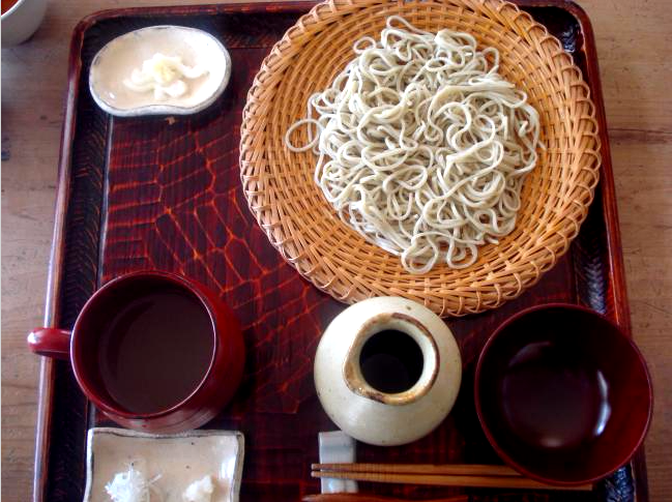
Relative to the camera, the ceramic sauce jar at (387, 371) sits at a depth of 532mm.
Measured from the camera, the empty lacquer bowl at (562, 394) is 556mm away.
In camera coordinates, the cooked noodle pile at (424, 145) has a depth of 630mm.
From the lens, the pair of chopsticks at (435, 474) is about 545mm away.
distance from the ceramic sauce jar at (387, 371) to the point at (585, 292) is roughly 168mm
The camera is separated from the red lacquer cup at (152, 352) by 544mm.
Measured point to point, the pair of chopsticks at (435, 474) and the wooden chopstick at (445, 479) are 7mm apart.
